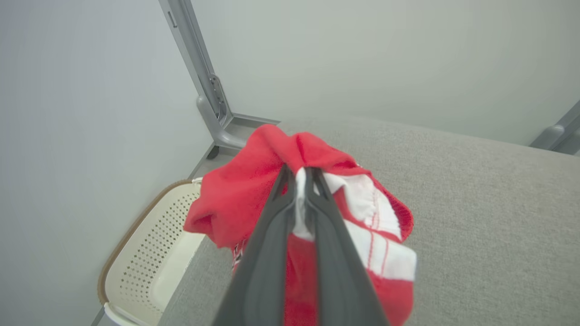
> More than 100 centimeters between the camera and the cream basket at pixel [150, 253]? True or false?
false
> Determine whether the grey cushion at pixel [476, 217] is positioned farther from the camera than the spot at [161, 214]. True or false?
false
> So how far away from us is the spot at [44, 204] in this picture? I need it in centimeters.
approx. 33.3 centimeters
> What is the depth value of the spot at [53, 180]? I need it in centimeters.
approx. 34.1 centimeters
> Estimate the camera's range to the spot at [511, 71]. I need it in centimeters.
approx. 45.4 centimeters
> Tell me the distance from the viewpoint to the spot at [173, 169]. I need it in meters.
approx. 0.603 meters
